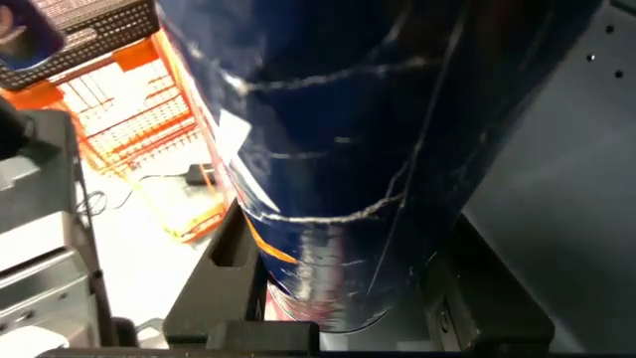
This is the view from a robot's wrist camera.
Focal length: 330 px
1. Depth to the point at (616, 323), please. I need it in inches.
7.3
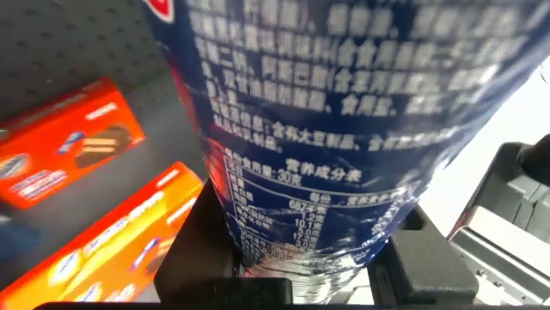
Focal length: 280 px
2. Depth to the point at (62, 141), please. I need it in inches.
13.2
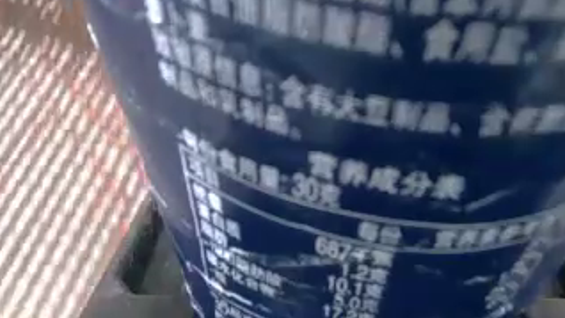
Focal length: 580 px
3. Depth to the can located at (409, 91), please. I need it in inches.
1.6
